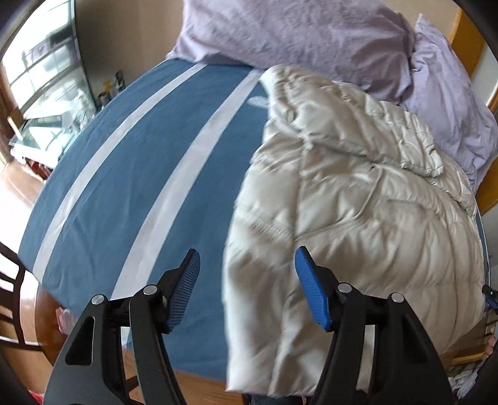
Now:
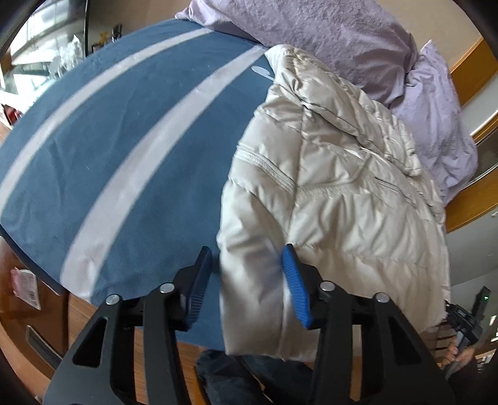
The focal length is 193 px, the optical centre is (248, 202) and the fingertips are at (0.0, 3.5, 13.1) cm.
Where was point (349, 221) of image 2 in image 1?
[356, 263]
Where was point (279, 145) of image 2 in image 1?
[274, 196]
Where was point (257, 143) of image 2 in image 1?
[251, 199]
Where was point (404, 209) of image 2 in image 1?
[423, 227]
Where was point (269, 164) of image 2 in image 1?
[263, 220]
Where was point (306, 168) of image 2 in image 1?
[305, 213]
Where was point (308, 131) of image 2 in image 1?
[308, 168]
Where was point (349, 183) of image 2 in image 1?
[355, 220]
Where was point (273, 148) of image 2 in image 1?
[267, 200]
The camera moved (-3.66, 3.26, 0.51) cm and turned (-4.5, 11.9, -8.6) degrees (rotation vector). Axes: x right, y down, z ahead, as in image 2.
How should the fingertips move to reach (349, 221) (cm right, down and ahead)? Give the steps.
Same point in image 1: (356, 263)
Lens distortion: significant, but it mostly cancels in the depth
Without the rotation = (356, 263) rotated by (4.5, -11.9, 8.6) degrees = (299, 253)
Shift in x = 299 - 349 = -50 px
Pixels from centre = 299 - 248 = 51 px
Depth = (focal length * move right - pixels from centre * move ahead) / shift = (193 * (-3.66) - 51 * 0.51) / (-50) = (-706.38 - 26.01) / (-50) = -732.39 / (-50) = 14.6 cm
Right of the camera: about 8.6 cm
Down from the camera: about 1.6 cm
From the fingertips = (right, down, depth) - fingertips = (8.6, 1.6, 14.6) - (0.0, 3.5, 13.1) = (8.6, -1.9, 1.5) cm
If I closed now, would that point be between the fingertips? no
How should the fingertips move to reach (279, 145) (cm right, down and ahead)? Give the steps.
Same point in image 1: (274, 196)
Lens distortion: small
Without the rotation = (274, 196) rotated by (4.5, -11.9, 8.6) degrees = (236, 182)
Shift in x = 236 - 279 = -43 px
Pixels from centre = 236 - 248 = -12 px
Depth = (focal length * move right - pixels from centre * move ahead) / shift = (193 * (-3.66) - (-12) * 0.51) / (-43) = (-706.38 - (-6.12)) / (-43) = -700.26 / (-43) = 16.3 cm
Right of the camera: about 2.8 cm
Down from the camera: about -5.0 cm
From the fingertips = (right, down, depth) - fingertips = (2.8, -5.0, 16.3) - (0.0, 3.5, 13.1) = (2.8, -8.5, 3.2) cm
If I closed now, would that point be between the fingertips? no
